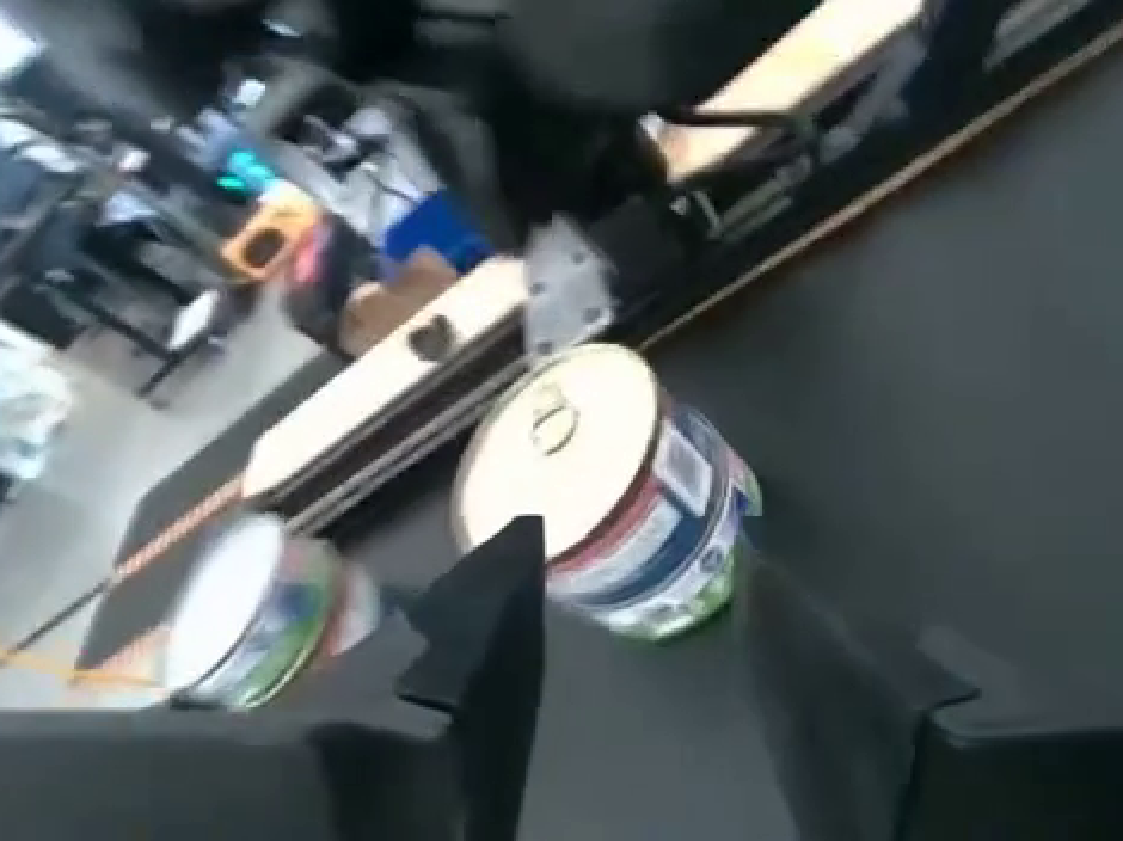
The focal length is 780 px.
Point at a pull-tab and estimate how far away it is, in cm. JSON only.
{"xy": [553, 426], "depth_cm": 27.0}
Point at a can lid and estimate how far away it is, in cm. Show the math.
Position in the image: (223, 593)
Edges: (172, 689), (265, 517)
Apparent size = sqrt((265 - 172)**2 + (689 - 517)**2) = 196 px
True size ~ 8.6 cm
Distance from the camera = focal length * true size / apparent size = 780 * 8.6 / 196 = 34.2 cm
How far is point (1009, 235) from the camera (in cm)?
27.8
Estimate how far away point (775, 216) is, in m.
0.345
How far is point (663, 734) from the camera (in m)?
0.261
